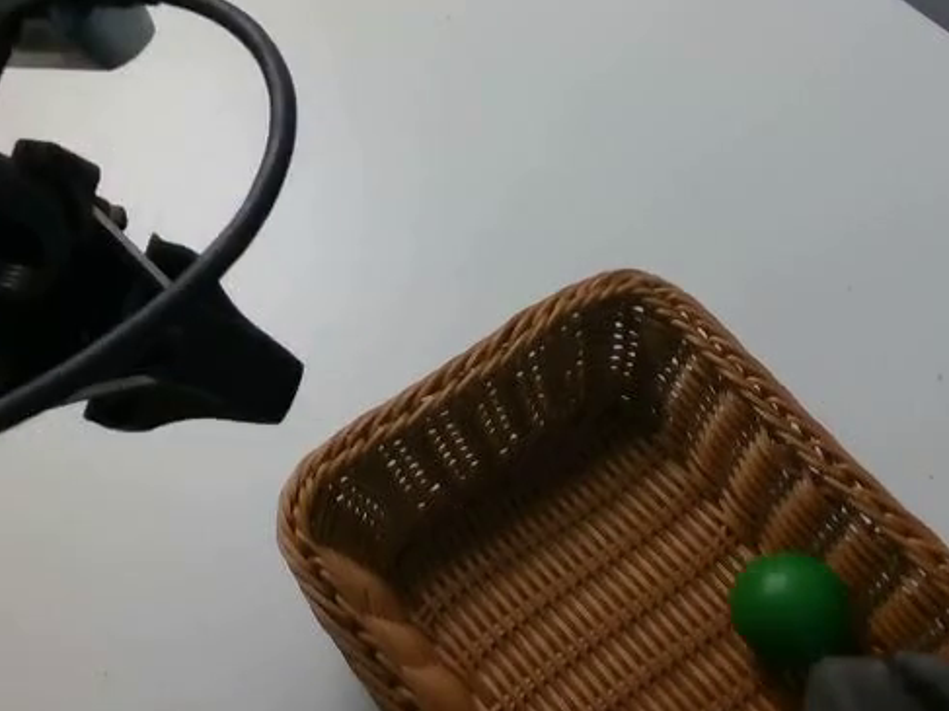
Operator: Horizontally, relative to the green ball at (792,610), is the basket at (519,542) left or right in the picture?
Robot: left
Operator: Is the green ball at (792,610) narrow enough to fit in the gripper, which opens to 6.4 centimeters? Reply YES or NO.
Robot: YES
